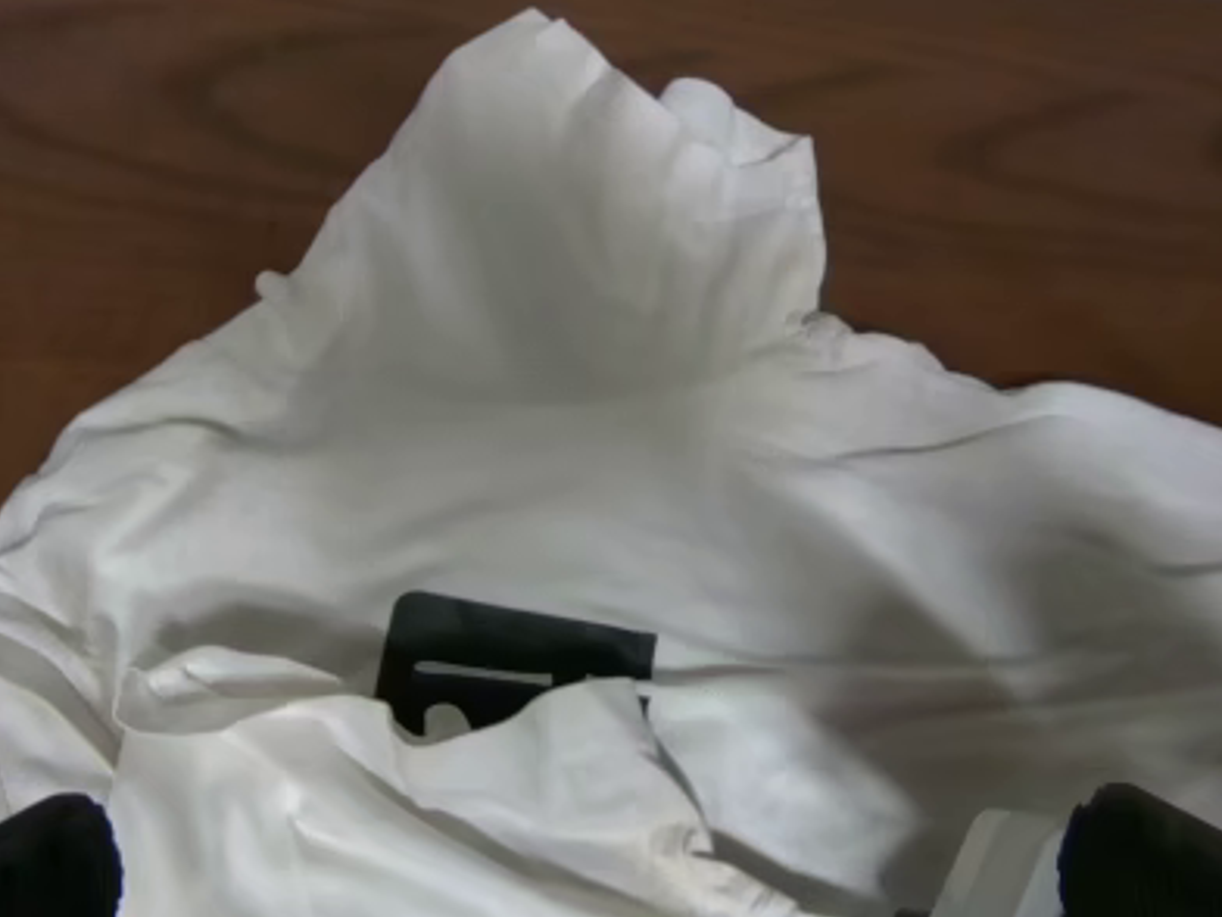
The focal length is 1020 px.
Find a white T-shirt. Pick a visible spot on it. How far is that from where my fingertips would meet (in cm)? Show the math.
Where the fingertips would meet: pixel (583, 844), depth ~ 9.5 cm
White T-shirt: pixel (999, 597), depth ~ 36.2 cm
Ahead = object depth - fingertip depth = 36.2 - 9.5 = 26.7 cm
Right of the fingertips ~ 14.6 cm
Down from the fingertips ~ 0.6 cm
Straight-line distance = sqrt(ahead**2 + right**2 + down**2) = sqrt(26.7**2 + 14.6**2 + 0.6**2) = 30.4 cm
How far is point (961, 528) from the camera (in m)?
0.37
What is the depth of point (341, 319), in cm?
33.5
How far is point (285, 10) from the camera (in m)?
0.38
